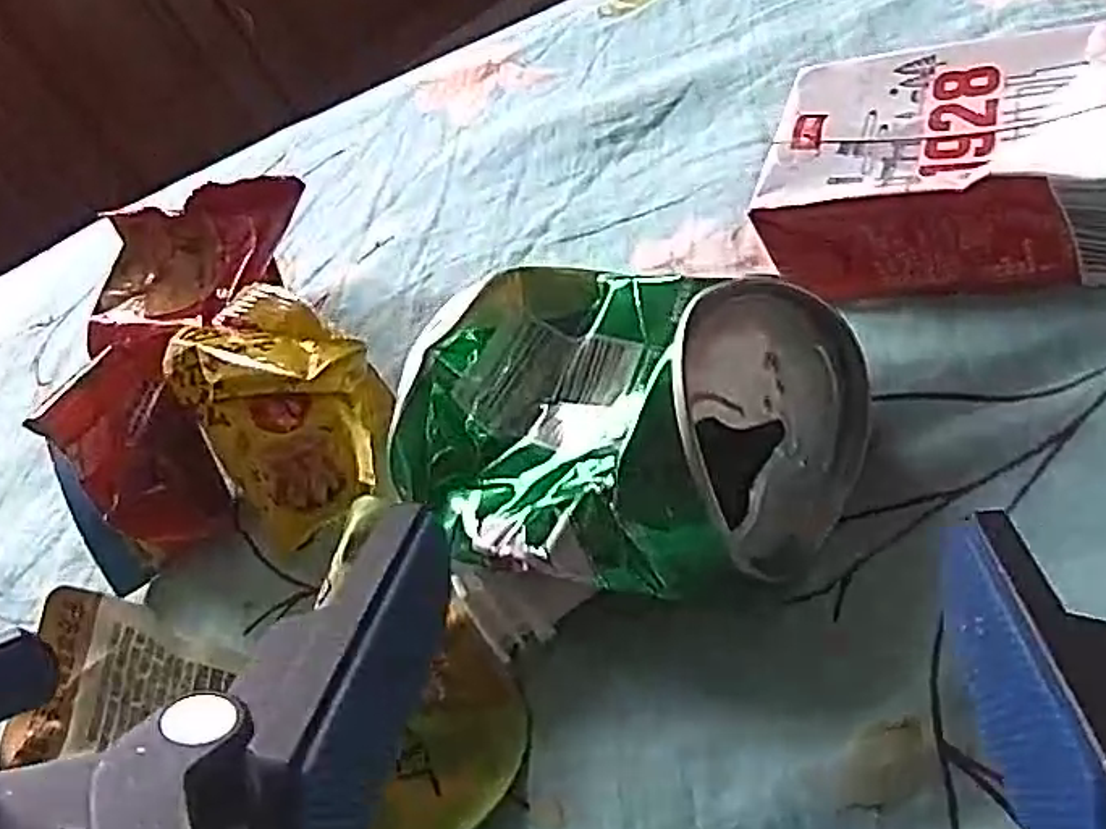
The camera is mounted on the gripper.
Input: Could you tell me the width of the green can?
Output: 0.086 m
